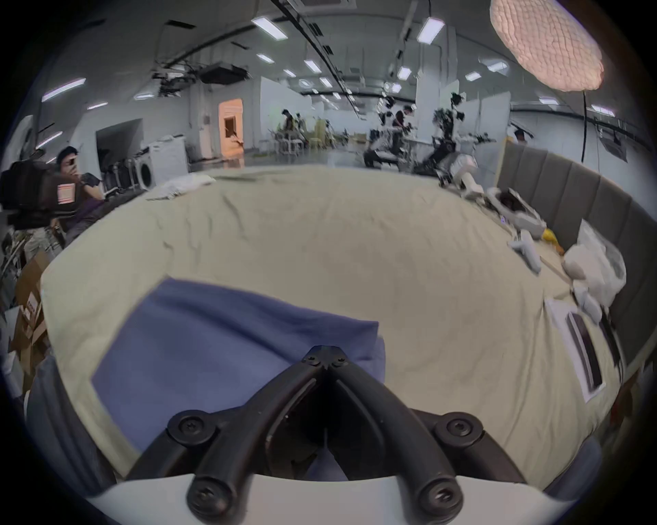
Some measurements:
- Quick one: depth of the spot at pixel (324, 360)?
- Maybe 3.4 inches.
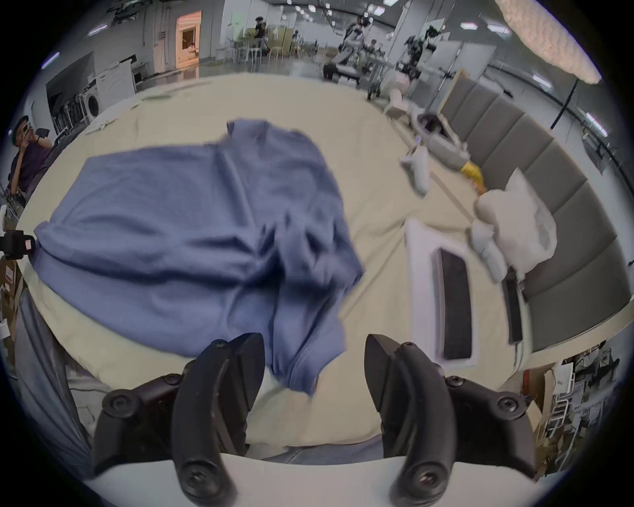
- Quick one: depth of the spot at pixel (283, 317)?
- Maybe 6.0 inches.
